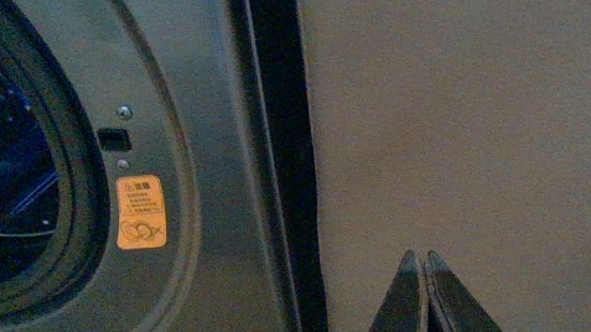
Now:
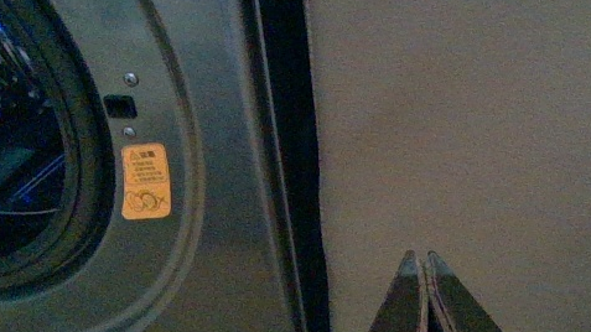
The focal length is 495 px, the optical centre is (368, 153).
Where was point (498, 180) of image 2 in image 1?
[499, 206]
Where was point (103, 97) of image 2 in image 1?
[96, 130]
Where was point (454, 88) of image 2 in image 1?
[453, 116]
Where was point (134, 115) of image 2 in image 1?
[128, 148]
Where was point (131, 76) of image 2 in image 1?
[125, 109]
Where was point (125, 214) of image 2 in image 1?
[121, 244]
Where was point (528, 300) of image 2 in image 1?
[530, 323]
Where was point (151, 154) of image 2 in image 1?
[146, 185]
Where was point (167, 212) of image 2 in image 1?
[163, 242]
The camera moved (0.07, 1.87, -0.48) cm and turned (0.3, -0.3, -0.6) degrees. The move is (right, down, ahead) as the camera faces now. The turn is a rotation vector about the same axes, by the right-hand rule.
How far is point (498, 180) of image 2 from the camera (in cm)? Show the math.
Same point in image 1: (499, 206)
Lens distortion: small
Corrected for the turn = (499, 206) rotated by (-0.3, 0.3, 0.6) degrees = (501, 210)
Parallax in y = 210 - 180 = 30 px
Pixels from centre = 210 - 153 = 57 px
Depth = (focal length · move down - pixels from centre · move ahead) / parallax = (495 · 1.87 - 57 · (-0.48)) / 30 = (925.65 - (-27.36)) / 30 = 953.01 / 30 = 31.8 cm
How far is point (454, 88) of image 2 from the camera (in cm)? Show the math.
Same point in image 1: (453, 116)
Lens distortion: small
Corrected for the turn = (453, 116) rotated by (-0.3, 0.3, 0.6) degrees = (456, 119)
Parallax in y = 119 - 88 = 31 px
Pixels from centre = 119 - 153 = -34 px
Depth = (focal length · move down - pixels from centre · move ahead) / parallax = (495 · 1.87 - (-34) · (-0.48)) / 31 = (925.65 - 16.32) / 31 = 909.33 / 31 = 29.3 cm
